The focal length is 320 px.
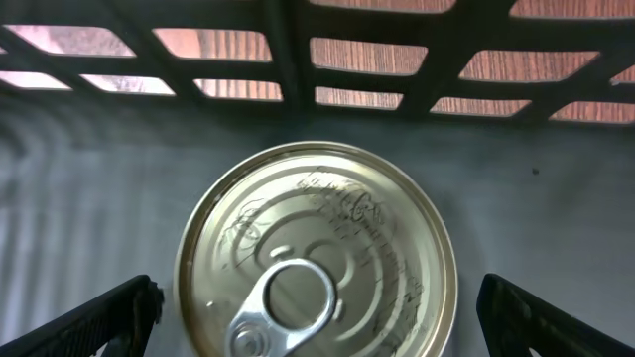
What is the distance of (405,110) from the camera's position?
0.117 m

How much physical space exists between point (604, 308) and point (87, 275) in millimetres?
205

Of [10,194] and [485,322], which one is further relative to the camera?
[10,194]

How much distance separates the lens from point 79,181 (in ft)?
0.435

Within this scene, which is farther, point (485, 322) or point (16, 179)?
point (16, 179)

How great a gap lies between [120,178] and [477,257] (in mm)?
146

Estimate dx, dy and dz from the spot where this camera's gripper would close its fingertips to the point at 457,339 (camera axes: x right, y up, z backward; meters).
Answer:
(0.054, -0.027, -0.025)

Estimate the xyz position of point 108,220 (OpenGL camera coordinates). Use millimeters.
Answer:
(-87, -17, -132)

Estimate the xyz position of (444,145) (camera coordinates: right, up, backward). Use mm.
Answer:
(49, 13, -124)

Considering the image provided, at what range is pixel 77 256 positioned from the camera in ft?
0.436

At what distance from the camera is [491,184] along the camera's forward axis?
123 mm

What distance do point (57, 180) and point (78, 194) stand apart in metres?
0.011

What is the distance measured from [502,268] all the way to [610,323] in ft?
0.144

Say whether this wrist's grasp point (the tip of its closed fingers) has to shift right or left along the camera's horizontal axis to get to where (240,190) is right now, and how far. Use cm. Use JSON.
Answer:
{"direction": "left", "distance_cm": 2.7}

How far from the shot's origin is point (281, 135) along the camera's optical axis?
130 millimetres

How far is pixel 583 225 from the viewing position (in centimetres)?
12.2

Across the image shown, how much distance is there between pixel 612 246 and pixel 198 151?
0.541 feet

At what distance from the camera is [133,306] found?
8.5 cm

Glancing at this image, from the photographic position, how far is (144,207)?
131 millimetres

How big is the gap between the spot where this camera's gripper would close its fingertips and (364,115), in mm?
67

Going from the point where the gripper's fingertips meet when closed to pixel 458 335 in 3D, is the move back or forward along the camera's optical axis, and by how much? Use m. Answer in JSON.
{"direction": "forward", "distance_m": 0.025}

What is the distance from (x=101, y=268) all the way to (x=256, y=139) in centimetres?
8.4

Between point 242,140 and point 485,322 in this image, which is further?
point 242,140

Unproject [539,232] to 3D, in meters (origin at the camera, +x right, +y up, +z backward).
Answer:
(0.085, -0.021, -0.123)

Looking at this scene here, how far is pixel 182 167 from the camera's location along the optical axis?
12.9cm
